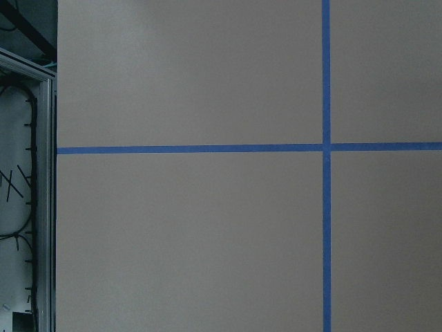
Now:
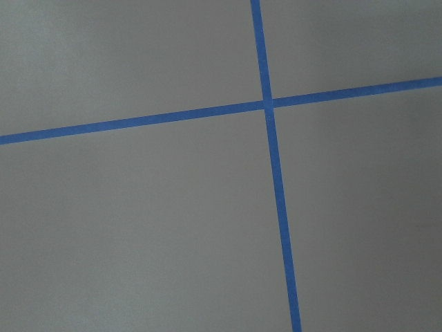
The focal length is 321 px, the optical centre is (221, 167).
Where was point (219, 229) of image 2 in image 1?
[271, 245]
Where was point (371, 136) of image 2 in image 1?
[414, 186]
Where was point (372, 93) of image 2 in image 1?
[420, 149]
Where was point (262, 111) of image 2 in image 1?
[321, 152]
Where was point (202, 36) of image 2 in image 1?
[277, 85]
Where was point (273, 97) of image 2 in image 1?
[331, 142]
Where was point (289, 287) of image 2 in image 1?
[324, 303]
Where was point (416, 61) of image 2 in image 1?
out of view
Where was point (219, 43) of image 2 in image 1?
[291, 92]
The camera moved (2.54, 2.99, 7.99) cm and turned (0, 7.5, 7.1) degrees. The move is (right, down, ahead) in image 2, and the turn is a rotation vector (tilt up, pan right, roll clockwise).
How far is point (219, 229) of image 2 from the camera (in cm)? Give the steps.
Match in image 1: (271, 245)
Lens distortion: small
Without the rotation = (271, 245) rotated by (0, -7.5, -7.1) degrees = (238, 240)
Disparity in x = 238 - 219 = 19 px
Pixels from centre = 238 - 221 = 17 px
Depth = (focal length * move right - pixels from centre * move ahead) / disparity = (321 * 2.54 - 17 * 7.99) / 19 = (815.34 - 135.83) / 19 = 679.51 / 19 = 35.8 cm
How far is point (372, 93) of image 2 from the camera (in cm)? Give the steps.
Match in image 1: (420, 149)
Lens distortion: small
Without the rotation = (420, 149) rotated by (0, -7.5, -7.1) degrees = (363, 130)
Disparity in y = 130 - 93 = 37 px
Pixels from centre = 130 - 167 = -37 px
Depth = (focal length * move down - pixels from centre * move ahead) / disparity = (321 * 2.99 - (-37) * 7.99) / 37 = (959.79 - (-295.63)) / 37 = 1255.42 / 37 = 33.9 cm
